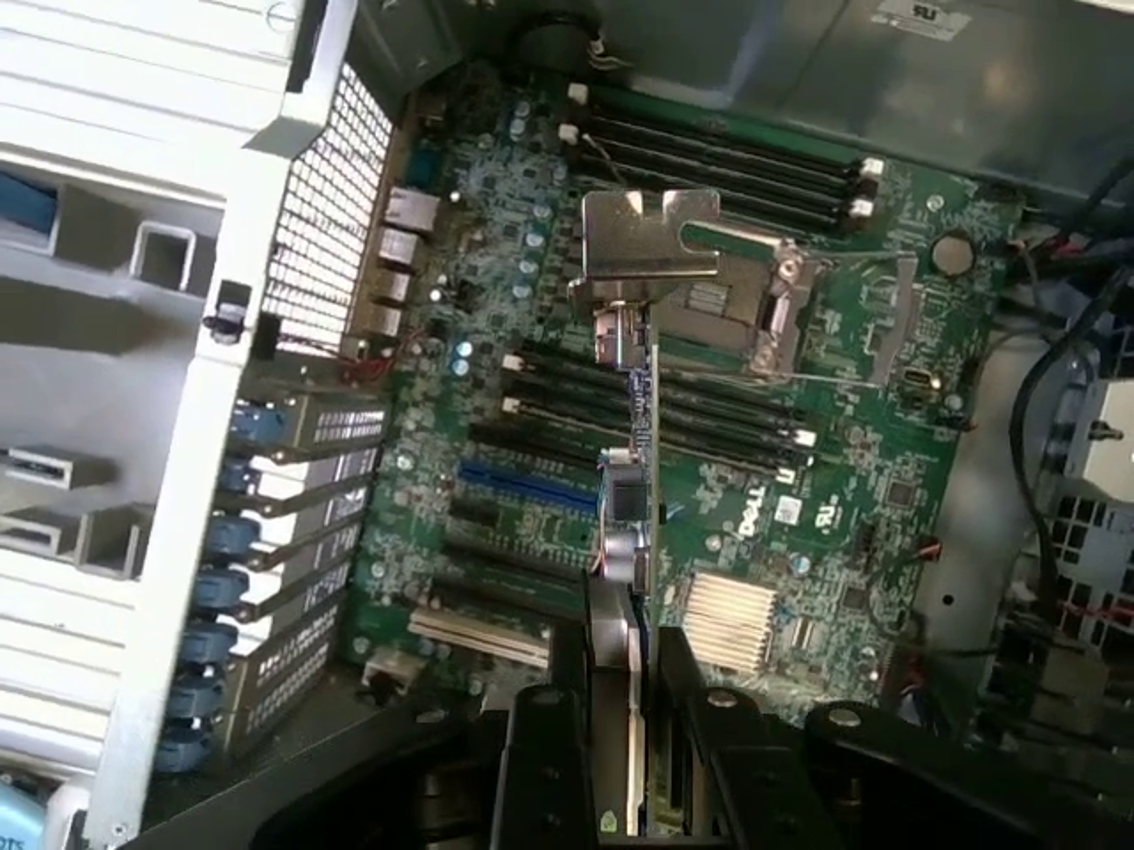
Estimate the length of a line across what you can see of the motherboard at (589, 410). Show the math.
Actual size: about 28.9 cm
Edge pixels: (384, 366), (943, 488)
Apparent size = sqrt((943 - 384)^2 + (488 - 366)^2) = 572 px
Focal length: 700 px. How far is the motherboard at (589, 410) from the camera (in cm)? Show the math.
Depth = focal length * actual size / apparent size = 700 * 28.9 / 572 = 35.4 cm
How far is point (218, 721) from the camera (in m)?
0.257
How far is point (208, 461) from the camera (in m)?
0.212
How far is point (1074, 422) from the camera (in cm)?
36.2
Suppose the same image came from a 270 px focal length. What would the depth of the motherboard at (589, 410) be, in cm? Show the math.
Depth = focal length * actual size / apparent size = 270 * 28.9 / 572 = 13.6 cm
